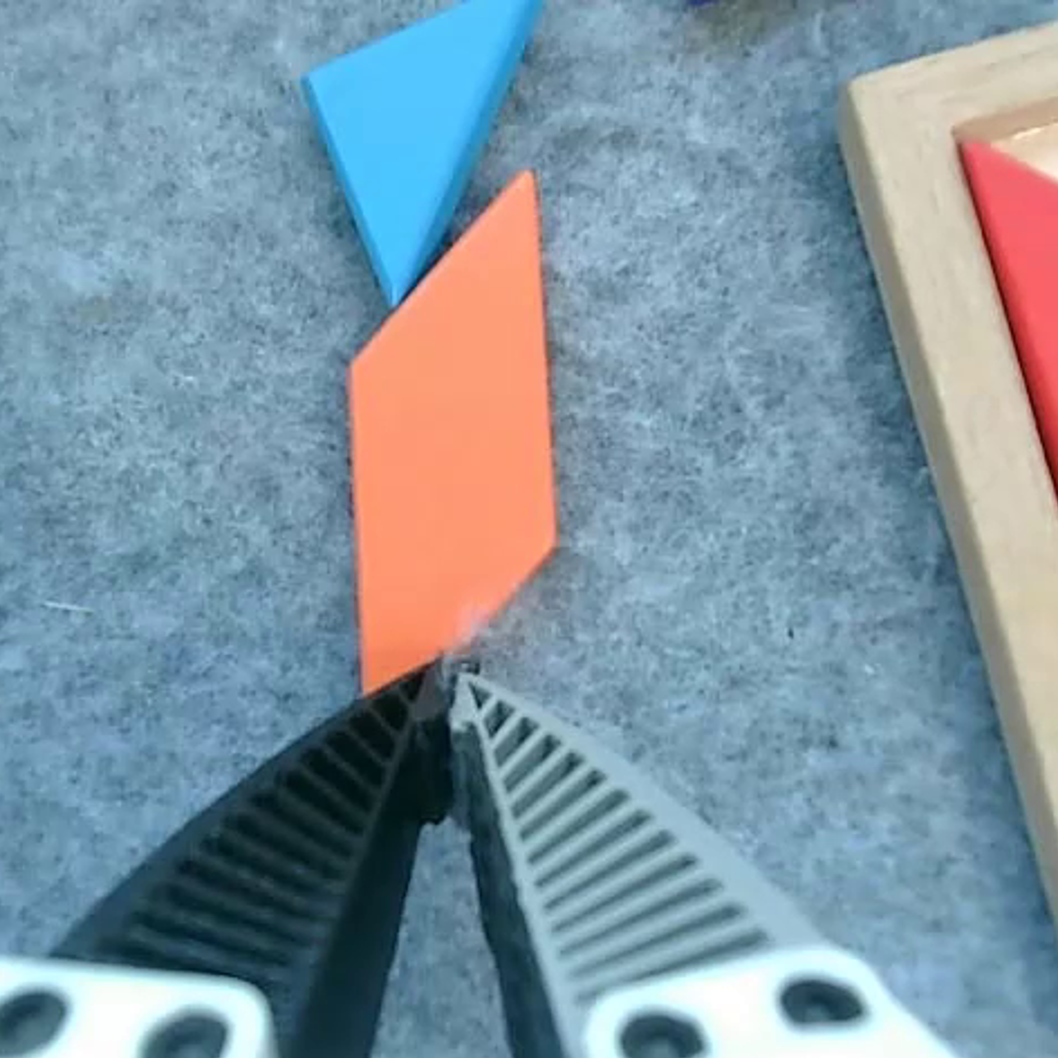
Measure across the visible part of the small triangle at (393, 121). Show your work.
Actual size ≈ 2.5 cm
Opposite edges: (303, 83), (478, 158)
Size in the image = √((478 - 303)² + (158 - 83)²) = 190 px
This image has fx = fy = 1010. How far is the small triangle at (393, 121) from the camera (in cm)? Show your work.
Depth = focal length × actual size / size in the image = 1010 × 2.5 / 190 = 13.3 cm
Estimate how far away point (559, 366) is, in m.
0.132
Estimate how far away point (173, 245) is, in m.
0.139
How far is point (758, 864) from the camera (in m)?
0.126
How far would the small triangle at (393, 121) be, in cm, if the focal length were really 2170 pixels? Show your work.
Depth = focal length × actual size / size in the image = 2170 × 2.5 / 190 = 28.6 cm
